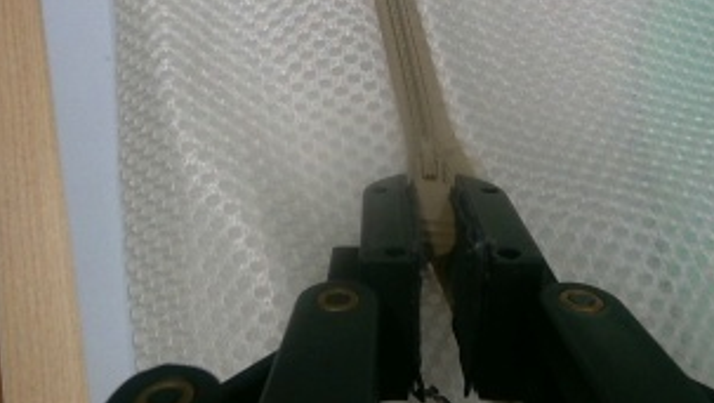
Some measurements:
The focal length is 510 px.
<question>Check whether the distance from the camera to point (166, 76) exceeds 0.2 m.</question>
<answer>no</answer>
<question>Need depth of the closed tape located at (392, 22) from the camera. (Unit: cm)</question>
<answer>13 cm</answer>
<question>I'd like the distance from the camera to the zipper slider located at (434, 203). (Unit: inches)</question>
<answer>4 in</answer>
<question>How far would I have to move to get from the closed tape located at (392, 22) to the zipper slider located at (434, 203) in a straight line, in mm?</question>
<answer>57 mm</answer>
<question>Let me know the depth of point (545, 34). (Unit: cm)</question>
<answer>14 cm</answer>
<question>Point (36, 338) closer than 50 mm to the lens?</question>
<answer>no</answer>
